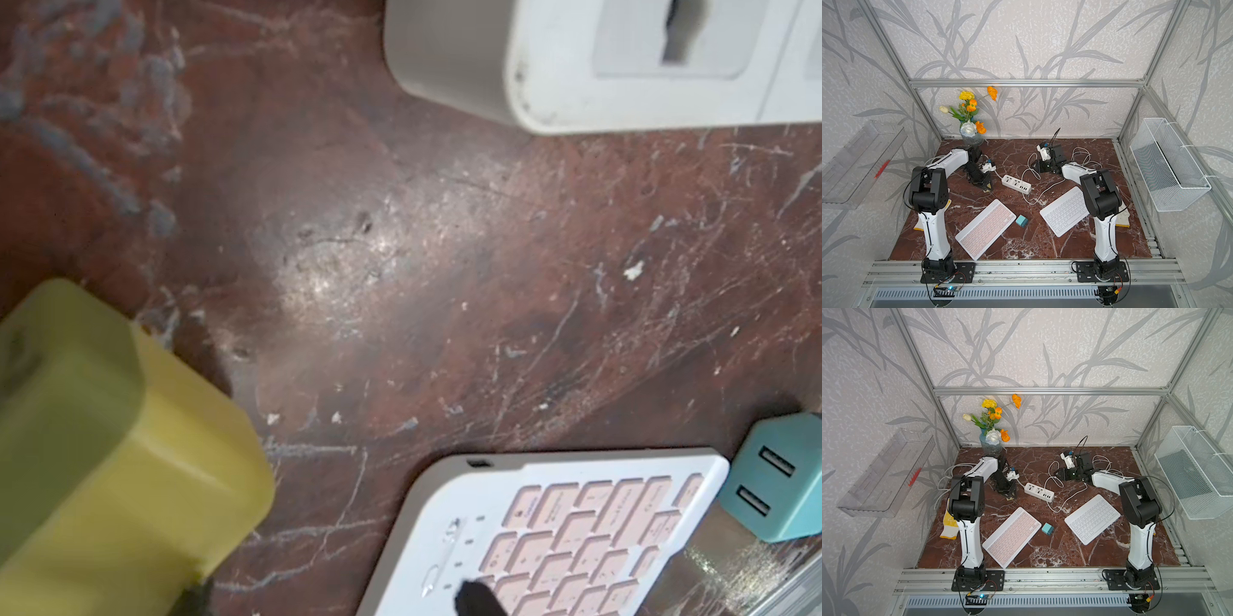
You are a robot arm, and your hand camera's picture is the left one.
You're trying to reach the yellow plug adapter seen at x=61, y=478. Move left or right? Left.
